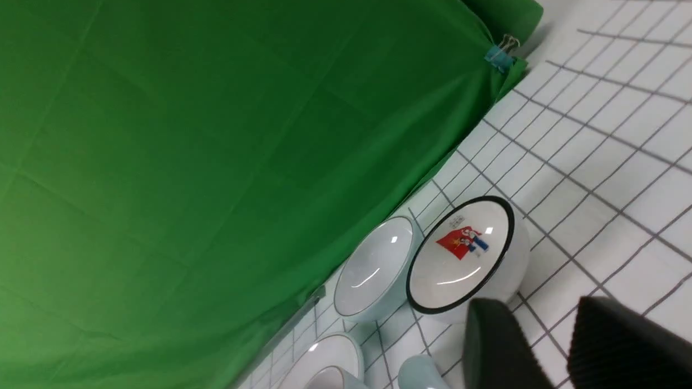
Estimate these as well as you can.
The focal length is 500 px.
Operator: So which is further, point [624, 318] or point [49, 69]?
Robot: Point [49, 69]
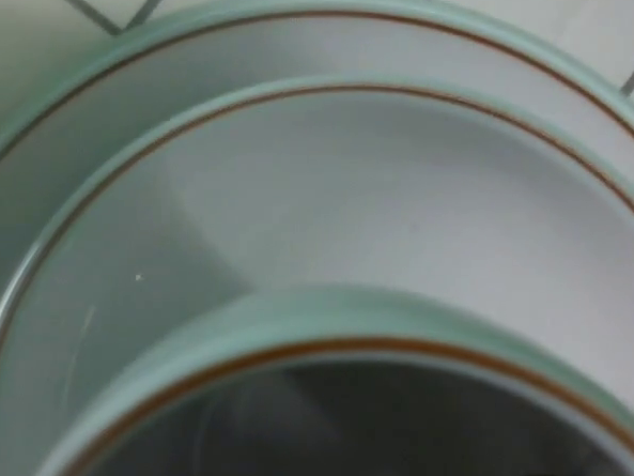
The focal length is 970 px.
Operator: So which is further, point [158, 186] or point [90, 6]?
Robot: Point [90, 6]
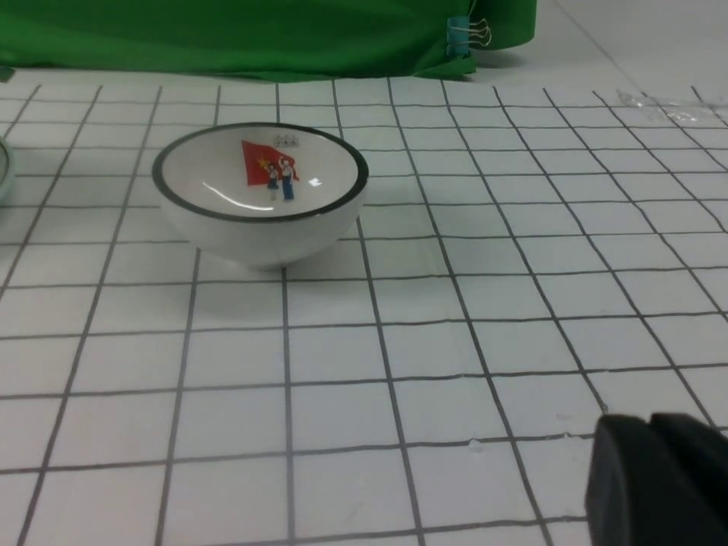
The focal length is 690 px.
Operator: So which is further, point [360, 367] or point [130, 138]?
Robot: Point [130, 138]
